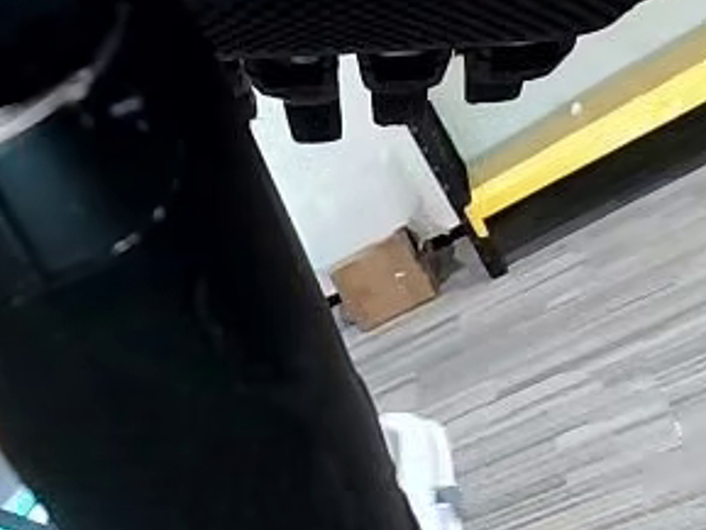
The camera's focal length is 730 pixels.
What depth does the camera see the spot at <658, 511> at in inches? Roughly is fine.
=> 36
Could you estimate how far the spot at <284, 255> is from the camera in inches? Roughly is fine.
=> 3
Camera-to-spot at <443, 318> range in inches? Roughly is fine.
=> 71
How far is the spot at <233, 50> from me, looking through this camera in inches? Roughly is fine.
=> 3
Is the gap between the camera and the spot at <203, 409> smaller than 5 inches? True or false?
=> True
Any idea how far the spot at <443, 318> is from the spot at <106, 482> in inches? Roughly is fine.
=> 69
